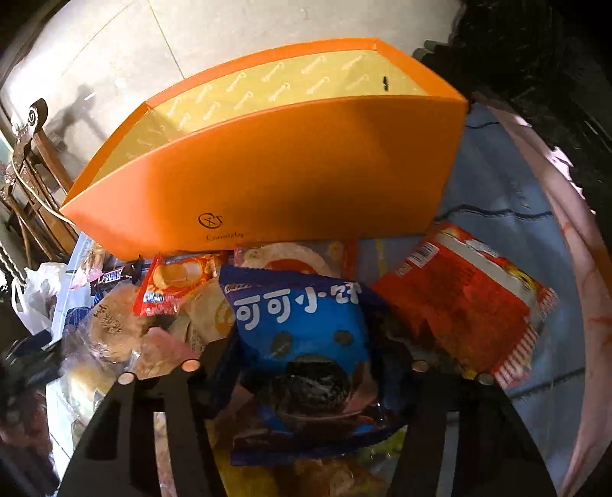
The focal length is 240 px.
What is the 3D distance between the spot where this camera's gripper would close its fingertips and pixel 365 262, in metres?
0.068

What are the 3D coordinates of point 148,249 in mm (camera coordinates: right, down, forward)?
(-155, -11, 188)

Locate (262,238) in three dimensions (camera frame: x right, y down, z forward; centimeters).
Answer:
(-3.6, -1.6, 17.6)

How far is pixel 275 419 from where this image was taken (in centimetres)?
8.0

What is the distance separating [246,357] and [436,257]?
0.406ft

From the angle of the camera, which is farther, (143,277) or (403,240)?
(143,277)

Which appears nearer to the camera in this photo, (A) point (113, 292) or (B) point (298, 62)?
(A) point (113, 292)

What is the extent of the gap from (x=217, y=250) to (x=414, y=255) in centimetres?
15.3

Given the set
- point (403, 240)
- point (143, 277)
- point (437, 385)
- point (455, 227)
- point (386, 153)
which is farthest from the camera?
point (143, 277)

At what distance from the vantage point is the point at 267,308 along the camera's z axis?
3.96 inches

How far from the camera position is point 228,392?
3.01 inches

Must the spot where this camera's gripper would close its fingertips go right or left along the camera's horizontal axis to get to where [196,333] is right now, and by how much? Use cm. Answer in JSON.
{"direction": "left", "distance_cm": 7.0}

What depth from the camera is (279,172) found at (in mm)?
121

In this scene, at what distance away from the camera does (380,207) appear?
0.469 ft

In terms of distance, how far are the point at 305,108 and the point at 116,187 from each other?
0.443 feet

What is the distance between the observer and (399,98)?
0.249 ft

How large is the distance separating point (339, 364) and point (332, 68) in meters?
0.300

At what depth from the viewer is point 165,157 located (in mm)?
103

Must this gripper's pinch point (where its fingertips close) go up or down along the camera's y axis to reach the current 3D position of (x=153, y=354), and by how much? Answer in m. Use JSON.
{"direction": "down", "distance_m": 0.022}

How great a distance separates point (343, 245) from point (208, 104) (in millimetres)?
271

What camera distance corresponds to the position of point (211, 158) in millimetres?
109

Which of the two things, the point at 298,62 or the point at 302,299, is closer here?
the point at 302,299

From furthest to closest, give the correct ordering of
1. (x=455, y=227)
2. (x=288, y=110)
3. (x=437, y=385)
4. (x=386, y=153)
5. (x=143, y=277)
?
(x=143, y=277), (x=455, y=227), (x=386, y=153), (x=288, y=110), (x=437, y=385)

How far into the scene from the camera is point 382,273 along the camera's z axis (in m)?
0.166

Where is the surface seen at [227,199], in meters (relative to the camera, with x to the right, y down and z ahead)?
(-0.052, -0.038, 0.138)

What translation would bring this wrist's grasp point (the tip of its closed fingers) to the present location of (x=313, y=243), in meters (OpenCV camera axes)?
(0.002, -0.049, 0.049)

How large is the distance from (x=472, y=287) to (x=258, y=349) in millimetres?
119
